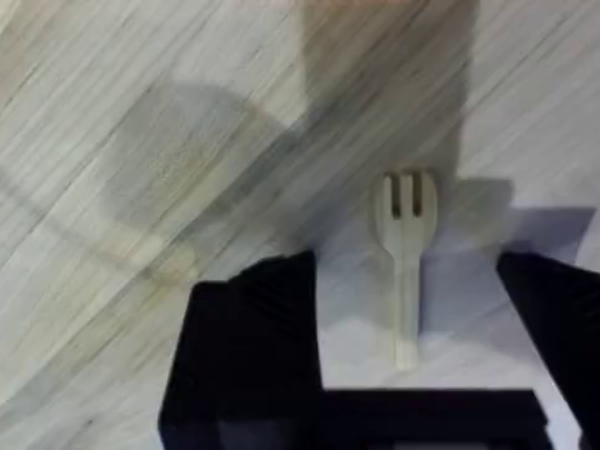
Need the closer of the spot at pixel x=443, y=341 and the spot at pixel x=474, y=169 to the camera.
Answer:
spot at pixel x=474, y=169
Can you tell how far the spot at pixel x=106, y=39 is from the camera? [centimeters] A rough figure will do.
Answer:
16
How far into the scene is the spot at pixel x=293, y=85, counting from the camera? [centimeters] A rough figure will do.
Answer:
17
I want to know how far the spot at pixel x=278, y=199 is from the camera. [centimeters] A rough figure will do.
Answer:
19
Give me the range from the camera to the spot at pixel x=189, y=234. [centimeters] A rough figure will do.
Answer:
20
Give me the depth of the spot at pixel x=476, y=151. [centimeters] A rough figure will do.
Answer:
18
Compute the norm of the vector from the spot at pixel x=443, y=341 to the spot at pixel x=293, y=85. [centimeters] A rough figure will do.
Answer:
15
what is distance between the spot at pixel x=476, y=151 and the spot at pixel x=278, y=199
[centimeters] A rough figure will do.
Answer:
8
